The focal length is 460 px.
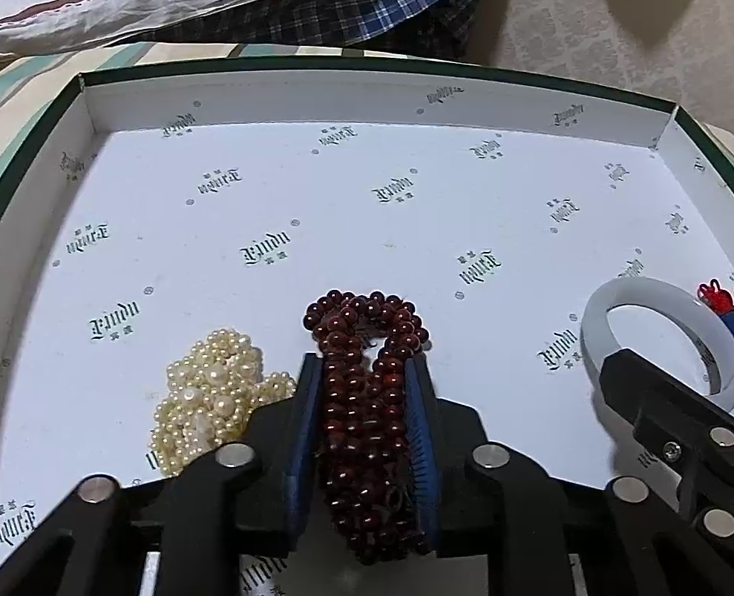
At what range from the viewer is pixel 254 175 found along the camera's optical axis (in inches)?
7.13

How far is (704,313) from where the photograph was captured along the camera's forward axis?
0.151 m

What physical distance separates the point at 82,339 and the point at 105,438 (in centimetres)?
3.6

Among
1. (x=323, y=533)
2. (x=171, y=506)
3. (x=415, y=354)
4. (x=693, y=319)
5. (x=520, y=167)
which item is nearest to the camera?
(x=171, y=506)

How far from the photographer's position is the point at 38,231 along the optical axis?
0.145m

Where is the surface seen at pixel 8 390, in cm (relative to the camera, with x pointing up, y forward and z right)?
(-3.3, 11.4, -11.7)

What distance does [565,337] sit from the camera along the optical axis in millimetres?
151

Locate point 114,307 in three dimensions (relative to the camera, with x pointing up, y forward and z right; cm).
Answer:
(-0.5, 13.8, -8.5)

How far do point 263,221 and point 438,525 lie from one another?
130 mm

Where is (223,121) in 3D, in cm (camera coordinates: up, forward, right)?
(8.3, 19.8, -6.8)

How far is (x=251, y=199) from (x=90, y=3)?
38.5cm

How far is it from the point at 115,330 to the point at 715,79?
34.19 inches

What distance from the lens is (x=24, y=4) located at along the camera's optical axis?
29.5 centimetres

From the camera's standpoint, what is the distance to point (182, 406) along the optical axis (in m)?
0.110

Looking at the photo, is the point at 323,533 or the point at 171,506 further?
the point at 323,533

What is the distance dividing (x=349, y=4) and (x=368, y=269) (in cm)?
59.2

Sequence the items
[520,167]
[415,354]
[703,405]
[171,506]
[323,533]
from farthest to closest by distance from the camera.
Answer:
[520,167] > [415,354] > [323,533] > [703,405] > [171,506]

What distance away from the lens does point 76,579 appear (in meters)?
0.046

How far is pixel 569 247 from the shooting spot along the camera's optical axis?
0.177m

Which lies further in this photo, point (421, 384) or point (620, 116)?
point (620, 116)

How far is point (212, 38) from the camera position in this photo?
0.462 meters

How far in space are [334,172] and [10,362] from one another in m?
0.148

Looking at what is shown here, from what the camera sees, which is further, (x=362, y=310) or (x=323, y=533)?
(x=362, y=310)
